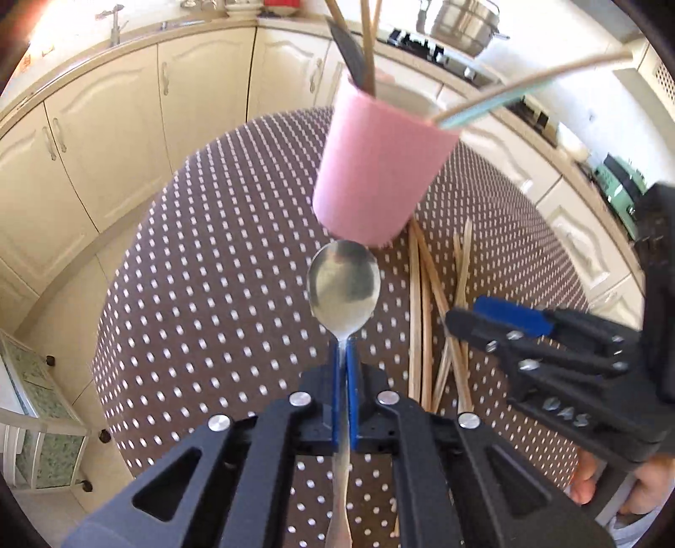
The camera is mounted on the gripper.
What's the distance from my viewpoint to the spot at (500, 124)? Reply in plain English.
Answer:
The photo places the spot at (500, 124) at a depth of 49.6 centimeters.
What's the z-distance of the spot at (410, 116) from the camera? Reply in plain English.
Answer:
Looking through the camera, the spot at (410, 116) is about 10.7 centimeters away.
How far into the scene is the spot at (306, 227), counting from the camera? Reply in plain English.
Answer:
From where the picture was taken, the spot at (306, 227) is about 19.5 centimeters away.
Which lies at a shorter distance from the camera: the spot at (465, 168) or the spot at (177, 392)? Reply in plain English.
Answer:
Weighing the spot at (465, 168) against the spot at (177, 392) for camera distance, the nearer is the spot at (177, 392).
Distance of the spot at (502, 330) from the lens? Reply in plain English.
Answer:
From where the picture was taken, the spot at (502, 330) is about 11.6 centimeters away.
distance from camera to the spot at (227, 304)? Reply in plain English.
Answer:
The spot at (227, 304) has a depth from the camera of 15.0 centimeters.
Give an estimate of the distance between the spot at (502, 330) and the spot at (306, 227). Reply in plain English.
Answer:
Measured point to point, the spot at (502, 330) and the spot at (306, 227) are 15.2 centimeters apart.
